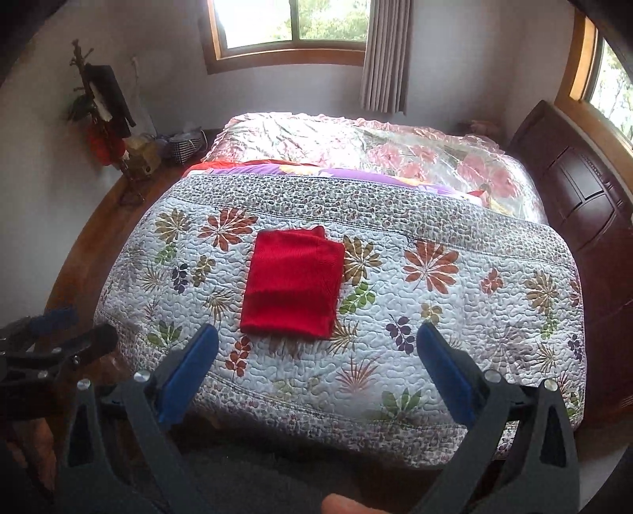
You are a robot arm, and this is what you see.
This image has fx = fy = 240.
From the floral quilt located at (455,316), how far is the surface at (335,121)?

132.4 centimeters

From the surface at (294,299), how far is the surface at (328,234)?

20.6 centimeters

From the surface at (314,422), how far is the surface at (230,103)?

246.8 centimeters

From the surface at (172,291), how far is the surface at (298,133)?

112.6 centimeters

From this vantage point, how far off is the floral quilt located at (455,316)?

52.2 centimeters

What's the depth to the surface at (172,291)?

59.1 centimeters

